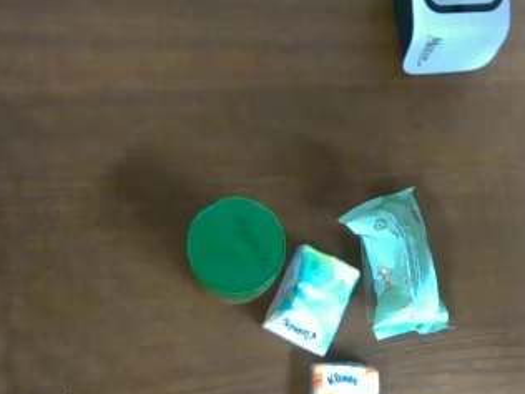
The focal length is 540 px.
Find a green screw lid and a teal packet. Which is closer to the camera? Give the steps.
Green screw lid: at (236, 241), depth ≈ 36.2 cm
Teal packet: at (384, 220), depth ≈ 42.6 cm
Depths: 36.2 < 42.6
Answer: green screw lid
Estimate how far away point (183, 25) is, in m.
0.47
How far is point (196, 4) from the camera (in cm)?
47.1
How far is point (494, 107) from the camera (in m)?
0.51
